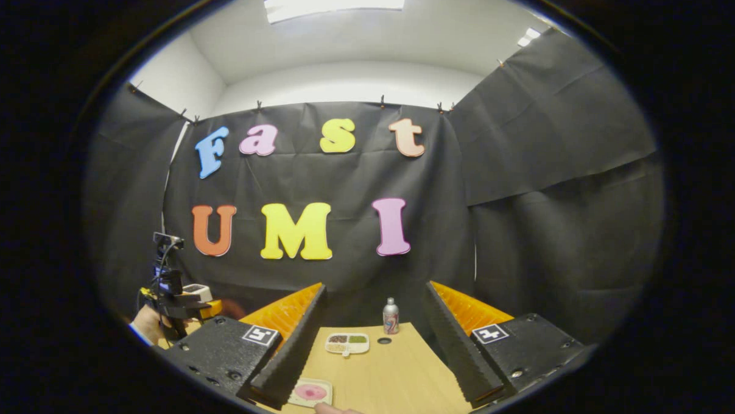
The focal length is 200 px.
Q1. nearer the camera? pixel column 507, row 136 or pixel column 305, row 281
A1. It's pixel column 507, row 136.

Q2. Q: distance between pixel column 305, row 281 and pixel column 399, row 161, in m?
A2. Roughly 0.774 meters.

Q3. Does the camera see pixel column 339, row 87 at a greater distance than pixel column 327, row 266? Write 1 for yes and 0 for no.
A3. 1

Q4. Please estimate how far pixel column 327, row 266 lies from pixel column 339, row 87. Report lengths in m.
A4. Straight line: 1.439 meters.

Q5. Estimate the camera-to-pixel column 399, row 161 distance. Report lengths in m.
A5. Around 0.914 meters.

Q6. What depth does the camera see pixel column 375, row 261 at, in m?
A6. Depth: 0.823 meters.

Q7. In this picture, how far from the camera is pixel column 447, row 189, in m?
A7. The depth is 0.894 meters.

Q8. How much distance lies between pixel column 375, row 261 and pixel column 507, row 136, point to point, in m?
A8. That's roughly 0.835 meters.

